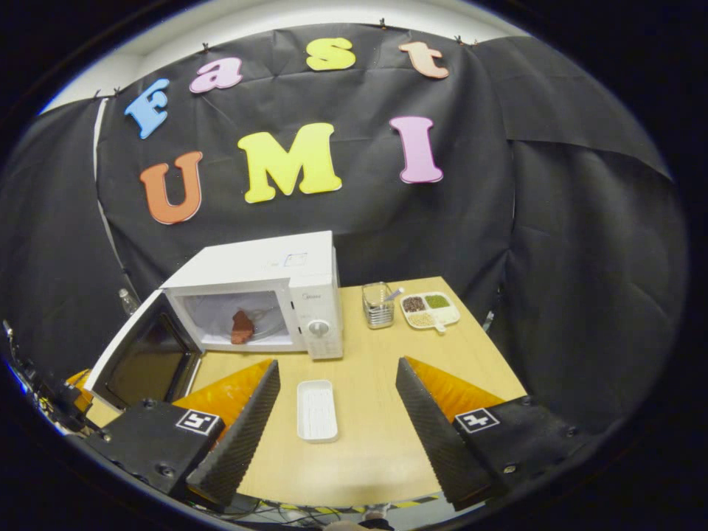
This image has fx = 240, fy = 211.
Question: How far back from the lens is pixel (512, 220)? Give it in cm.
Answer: 86.7

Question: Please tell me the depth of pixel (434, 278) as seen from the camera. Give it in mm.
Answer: 879

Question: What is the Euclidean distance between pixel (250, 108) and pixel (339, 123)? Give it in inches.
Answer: 13.6

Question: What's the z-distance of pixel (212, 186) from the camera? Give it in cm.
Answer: 72.6

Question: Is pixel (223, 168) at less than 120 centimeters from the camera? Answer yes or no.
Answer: Yes.

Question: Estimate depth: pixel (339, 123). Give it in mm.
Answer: 699

